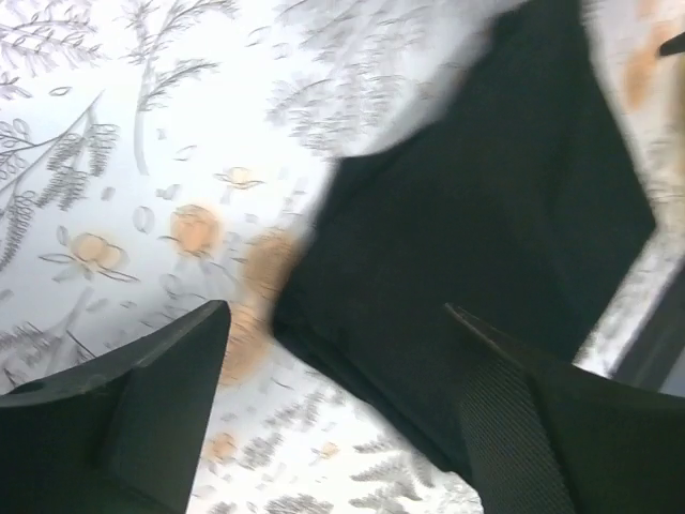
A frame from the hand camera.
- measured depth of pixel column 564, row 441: 6.8 centimeters
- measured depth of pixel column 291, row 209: 19.4 centimeters
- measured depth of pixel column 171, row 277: 17.2 centimeters
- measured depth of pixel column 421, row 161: 21.4 centimeters
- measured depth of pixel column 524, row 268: 25.9 centimeters
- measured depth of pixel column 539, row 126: 24.5 centimeters
